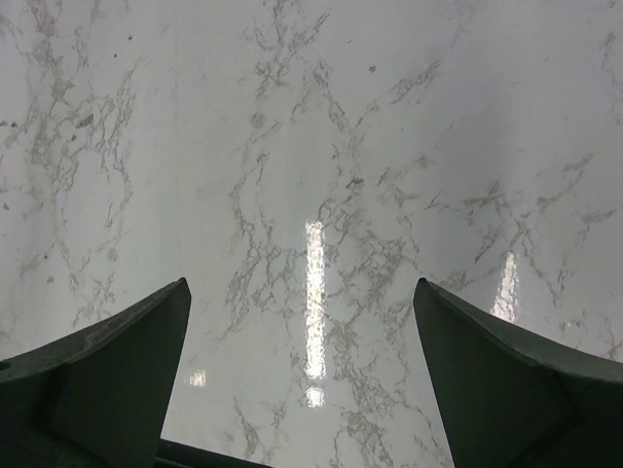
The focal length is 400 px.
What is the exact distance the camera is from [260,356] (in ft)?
1.07

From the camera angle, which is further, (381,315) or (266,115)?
(266,115)

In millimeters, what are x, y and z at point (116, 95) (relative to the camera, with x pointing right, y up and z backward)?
(-184, 131, -374)

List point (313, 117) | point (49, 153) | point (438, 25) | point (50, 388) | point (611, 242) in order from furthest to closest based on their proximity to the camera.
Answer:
point (49, 153)
point (313, 117)
point (438, 25)
point (611, 242)
point (50, 388)

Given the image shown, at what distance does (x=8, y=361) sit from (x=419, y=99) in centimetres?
26.6

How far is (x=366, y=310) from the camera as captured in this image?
0.958 feet

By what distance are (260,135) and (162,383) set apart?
0.770 feet

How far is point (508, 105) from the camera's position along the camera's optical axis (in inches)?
10.07

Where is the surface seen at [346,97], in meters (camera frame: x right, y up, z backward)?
(0.026, 0.100, -0.294)

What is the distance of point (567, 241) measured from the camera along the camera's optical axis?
0.25m

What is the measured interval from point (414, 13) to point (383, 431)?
295 mm

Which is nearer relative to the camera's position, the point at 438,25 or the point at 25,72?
the point at 438,25

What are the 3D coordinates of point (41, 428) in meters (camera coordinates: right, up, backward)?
(-0.046, -0.033, -0.066)

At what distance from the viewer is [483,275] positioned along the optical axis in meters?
0.26

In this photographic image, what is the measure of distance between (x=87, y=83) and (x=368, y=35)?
27.9 centimetres

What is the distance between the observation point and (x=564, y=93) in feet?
0.80

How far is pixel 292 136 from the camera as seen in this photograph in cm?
31.0

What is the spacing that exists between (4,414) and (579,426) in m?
0.09

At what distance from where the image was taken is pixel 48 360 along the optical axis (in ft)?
0.26

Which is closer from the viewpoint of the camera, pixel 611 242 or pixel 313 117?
pixel 611 242

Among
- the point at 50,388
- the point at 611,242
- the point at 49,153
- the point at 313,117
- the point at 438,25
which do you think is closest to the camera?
the point at 50,388

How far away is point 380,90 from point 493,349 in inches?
9.24

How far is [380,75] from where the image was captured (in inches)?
11.20
